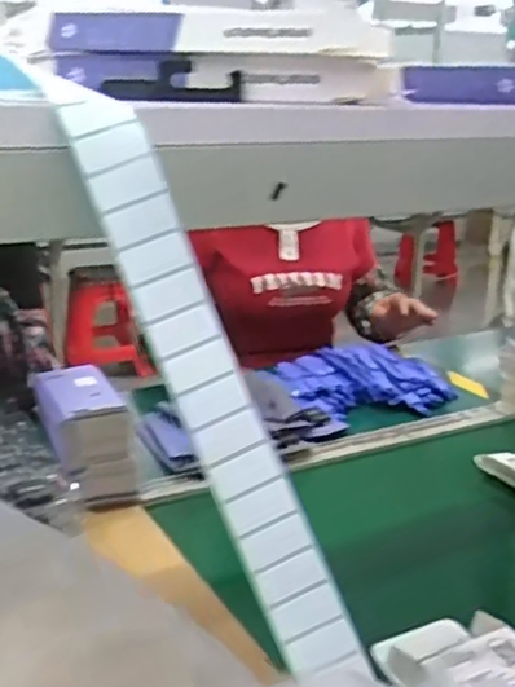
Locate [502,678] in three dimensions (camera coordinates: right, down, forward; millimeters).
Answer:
(136, 186, 446)

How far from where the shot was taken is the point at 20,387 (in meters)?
1.014

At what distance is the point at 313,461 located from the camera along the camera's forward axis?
3.468ft

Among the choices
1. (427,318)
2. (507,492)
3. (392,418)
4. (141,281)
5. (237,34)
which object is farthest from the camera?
(427,318)

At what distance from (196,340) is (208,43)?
0.634 feet

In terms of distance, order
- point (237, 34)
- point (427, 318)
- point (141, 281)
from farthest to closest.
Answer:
point (427, 318) → point (237, 34) → point (141, 281)

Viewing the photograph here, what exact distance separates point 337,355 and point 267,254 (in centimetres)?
24.5

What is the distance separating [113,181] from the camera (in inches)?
13.26

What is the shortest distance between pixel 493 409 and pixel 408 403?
0.131 m

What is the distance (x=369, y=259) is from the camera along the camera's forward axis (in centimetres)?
153.1

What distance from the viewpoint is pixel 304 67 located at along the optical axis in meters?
0.438

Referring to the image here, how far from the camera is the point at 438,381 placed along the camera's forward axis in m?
1.245

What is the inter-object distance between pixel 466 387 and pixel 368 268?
1.055ft

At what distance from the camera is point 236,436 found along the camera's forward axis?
0.348m

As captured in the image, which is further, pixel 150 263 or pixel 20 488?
pixel 20 488

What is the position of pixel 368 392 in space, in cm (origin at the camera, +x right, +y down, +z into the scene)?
(16.5, 7.4, 119.5)

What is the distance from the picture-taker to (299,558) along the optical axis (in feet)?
1.141

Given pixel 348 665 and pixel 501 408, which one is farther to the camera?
pixel 501 408

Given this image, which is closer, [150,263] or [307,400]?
[150,263]

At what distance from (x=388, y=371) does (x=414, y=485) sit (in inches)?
8.83

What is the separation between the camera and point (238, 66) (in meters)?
0.437

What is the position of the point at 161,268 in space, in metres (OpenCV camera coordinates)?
(-0.042, -0.033, 0.342)

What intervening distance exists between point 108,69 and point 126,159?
0.535ft
